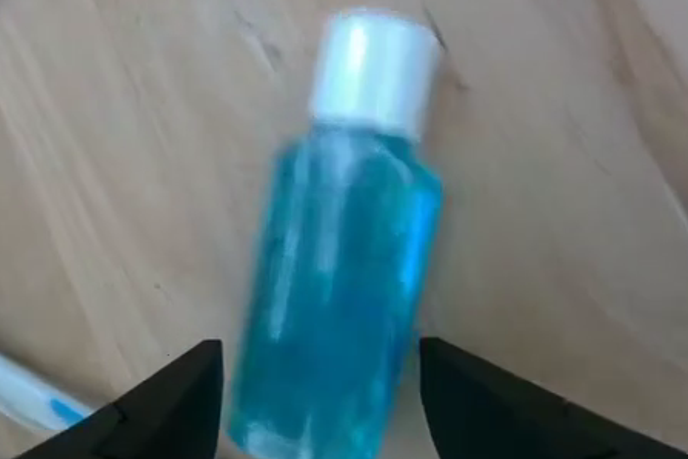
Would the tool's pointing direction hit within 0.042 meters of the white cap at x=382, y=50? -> No
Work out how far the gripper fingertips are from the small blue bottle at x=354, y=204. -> 0.036 meters
